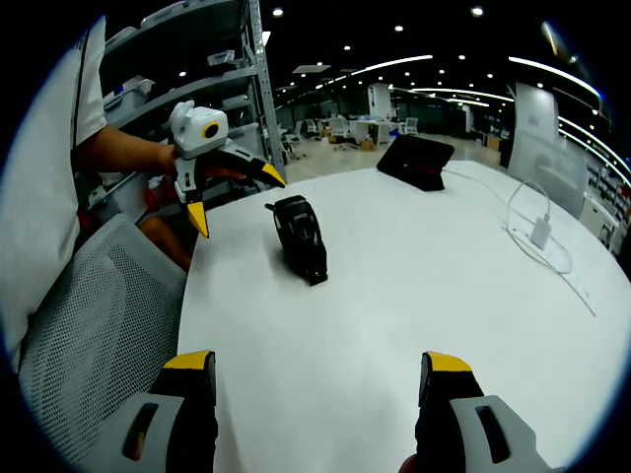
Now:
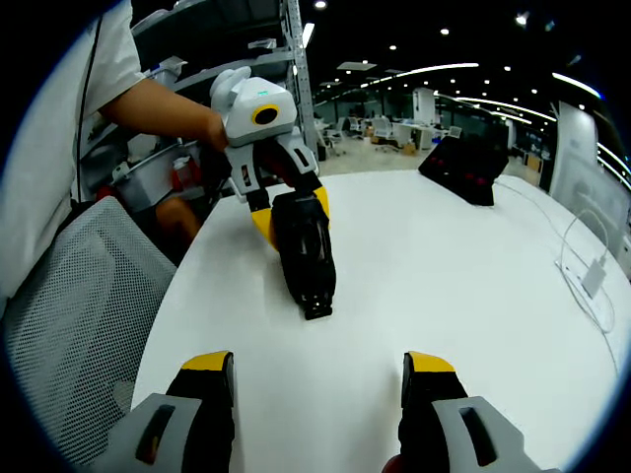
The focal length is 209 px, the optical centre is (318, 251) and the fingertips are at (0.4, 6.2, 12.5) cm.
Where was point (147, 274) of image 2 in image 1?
[162, 280]
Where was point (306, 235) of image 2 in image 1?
[304, 225]
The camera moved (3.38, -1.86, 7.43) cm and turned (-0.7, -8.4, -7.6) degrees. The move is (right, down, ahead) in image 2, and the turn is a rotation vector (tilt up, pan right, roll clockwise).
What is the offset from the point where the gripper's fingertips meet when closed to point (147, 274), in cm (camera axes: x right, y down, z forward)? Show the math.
Same point in image 1: (162, 280)
Lens distortion: too large to triangulate
Estimated depth ≈ 22.3 cm
Right of the camera ≈ -24.3 cm
Down from the camera ≈ 3.3 cm
From the fingertips = (right, down, depth) − fingertips = (-24.3, 3.3, 22.3) − (0.4, 6.2, 12.5) = (-24.7, -2.9, 9.8) cm
Is that point where the fingertips would close? no
